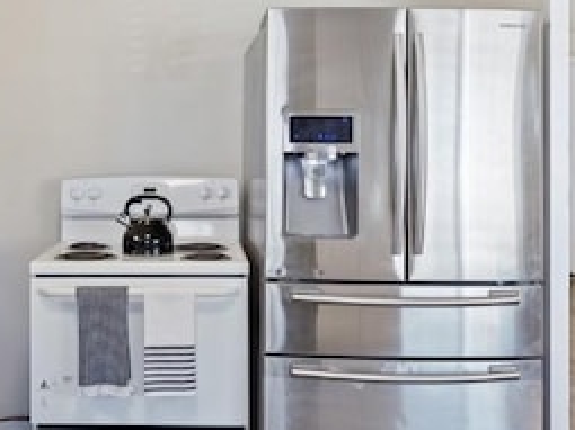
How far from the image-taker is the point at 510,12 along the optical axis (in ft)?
8.05

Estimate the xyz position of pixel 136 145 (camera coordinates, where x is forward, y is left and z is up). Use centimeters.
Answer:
(317, 69, 32)

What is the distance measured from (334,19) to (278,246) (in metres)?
0.78

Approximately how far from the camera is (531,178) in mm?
2528

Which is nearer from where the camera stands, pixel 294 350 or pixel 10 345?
pixel 294 350

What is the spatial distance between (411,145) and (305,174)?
0.35 meters

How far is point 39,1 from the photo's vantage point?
3050 mm

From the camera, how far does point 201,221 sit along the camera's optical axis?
122 inches

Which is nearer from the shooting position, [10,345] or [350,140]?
[350,140]

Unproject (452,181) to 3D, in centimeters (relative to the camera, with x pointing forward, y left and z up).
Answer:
(248, -52, 12)

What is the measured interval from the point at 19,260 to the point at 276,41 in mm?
1617

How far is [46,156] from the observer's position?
3123 millimetres

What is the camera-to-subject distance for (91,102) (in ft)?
10.3

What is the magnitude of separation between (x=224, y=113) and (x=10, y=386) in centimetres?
157

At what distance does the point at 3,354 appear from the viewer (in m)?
3.16

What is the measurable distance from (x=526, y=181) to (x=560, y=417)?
817 millimetres

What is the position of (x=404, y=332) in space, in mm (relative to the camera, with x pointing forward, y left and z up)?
(2488, -362, -370)

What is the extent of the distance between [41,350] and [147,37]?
4.81 feet

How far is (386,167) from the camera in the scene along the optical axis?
243cm

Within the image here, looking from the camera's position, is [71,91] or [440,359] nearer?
[440,359]

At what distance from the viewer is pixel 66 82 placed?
3.10 meters
